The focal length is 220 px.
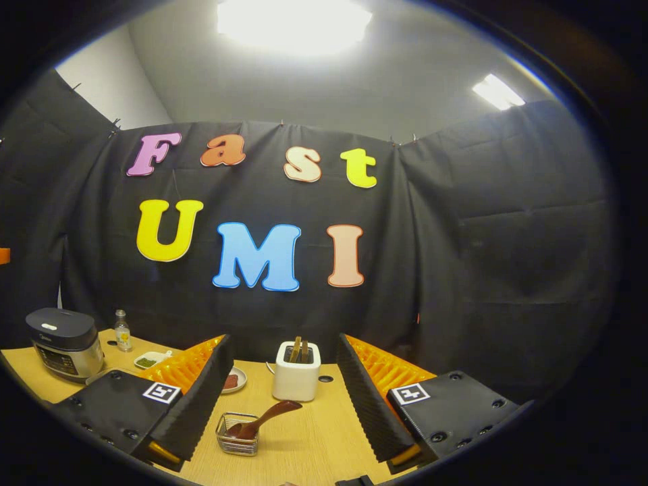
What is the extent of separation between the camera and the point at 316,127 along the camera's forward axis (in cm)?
118.6

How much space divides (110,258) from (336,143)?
1.455 m

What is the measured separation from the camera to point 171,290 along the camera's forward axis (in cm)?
74.4

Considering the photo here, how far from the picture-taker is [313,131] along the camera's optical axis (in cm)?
116.5

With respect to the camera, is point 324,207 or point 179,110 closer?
point 324,207

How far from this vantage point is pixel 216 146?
959 millimetres

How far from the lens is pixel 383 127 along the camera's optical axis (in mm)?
2431

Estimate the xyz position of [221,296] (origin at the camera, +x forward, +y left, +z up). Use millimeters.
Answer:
(803, 425, -257)

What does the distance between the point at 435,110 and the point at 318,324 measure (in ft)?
9.314

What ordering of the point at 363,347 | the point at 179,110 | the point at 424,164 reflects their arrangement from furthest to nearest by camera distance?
the point at 179,110 > the point at 424,164 > the point at 363,347

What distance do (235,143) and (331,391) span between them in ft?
4.394

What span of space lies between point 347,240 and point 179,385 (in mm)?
947

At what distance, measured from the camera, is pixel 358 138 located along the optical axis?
48.88 inches

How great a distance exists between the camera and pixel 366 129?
101.58 inches

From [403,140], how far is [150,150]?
168.2 centimetres

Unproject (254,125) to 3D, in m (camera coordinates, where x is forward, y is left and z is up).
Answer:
(1.076, 0.389, 0.818)

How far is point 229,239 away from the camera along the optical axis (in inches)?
33.94

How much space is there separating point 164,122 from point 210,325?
354.6cm

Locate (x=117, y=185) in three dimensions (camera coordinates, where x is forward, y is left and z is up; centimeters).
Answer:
(74.1, 113.5, 39.2)

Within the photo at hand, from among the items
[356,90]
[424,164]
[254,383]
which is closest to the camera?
[254,383]

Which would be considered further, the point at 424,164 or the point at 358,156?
the point at 358,156

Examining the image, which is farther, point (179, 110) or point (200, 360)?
point (179, 110)

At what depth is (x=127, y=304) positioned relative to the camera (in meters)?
0.652
